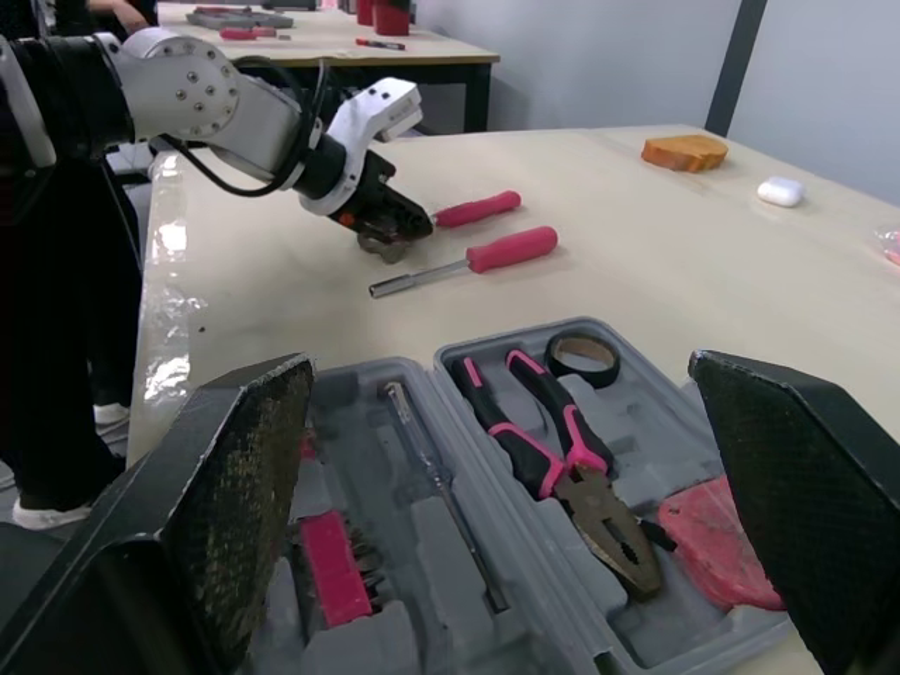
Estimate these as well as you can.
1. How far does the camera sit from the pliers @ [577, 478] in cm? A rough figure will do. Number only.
25
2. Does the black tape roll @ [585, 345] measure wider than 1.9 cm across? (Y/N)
Y
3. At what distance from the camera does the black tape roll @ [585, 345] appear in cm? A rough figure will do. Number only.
33
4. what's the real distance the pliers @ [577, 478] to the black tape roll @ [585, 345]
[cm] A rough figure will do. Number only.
11
